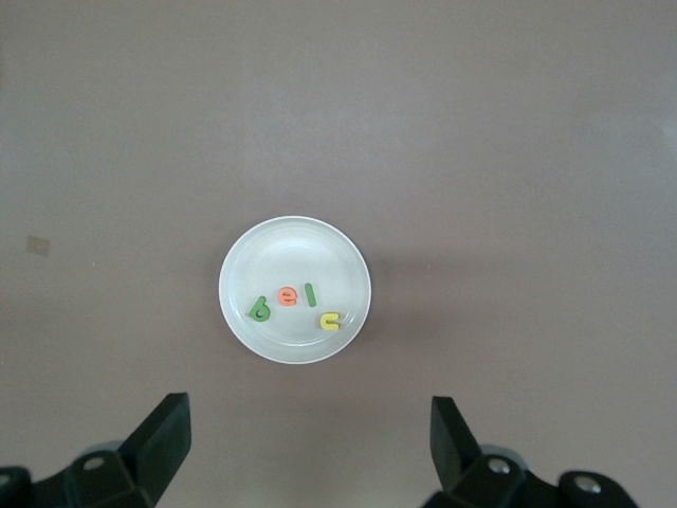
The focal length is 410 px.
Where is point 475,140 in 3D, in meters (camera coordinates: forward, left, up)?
(0.529, -0.174, 0.150)

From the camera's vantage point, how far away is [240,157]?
530 mm

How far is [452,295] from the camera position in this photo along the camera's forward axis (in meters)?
0.562

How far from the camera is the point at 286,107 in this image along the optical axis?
0.521 metres

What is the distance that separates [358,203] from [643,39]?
0.412 meters

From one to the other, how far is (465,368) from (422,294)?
0.127m

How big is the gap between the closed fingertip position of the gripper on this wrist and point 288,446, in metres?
0.491

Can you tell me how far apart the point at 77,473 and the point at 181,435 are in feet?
0.142

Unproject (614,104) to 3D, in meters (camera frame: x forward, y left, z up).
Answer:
(0.522, -0.352, 0.195)

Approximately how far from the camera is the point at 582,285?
1.840ft

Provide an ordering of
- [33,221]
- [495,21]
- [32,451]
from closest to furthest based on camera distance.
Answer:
[495,21] → [33,221] → [32,451]

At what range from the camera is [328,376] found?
22.85 inches

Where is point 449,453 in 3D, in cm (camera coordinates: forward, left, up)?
(12.3, -3.2, -6.0)

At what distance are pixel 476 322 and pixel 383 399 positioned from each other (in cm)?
17.2

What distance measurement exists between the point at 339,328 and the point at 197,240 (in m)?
0.224

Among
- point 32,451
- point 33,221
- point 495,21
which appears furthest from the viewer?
point 32,451

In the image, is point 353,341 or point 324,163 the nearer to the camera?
point 324,163

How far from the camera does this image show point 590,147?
0.531m

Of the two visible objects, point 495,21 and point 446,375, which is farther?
point 446,375

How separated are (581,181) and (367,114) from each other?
296mm

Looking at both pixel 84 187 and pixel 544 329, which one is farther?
pixel 544 329

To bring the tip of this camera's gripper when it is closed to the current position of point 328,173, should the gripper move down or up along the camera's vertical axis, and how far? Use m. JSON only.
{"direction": "up", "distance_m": 0.167}

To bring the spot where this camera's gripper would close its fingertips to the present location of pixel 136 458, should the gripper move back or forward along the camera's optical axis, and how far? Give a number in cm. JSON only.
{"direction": "back", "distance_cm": 5.1}

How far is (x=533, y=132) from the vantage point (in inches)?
20.77

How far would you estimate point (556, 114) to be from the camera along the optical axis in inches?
20.63

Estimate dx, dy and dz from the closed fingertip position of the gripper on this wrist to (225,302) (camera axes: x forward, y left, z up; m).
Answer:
(0.376, 0.141, -0.002)

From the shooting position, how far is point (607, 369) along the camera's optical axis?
581mm
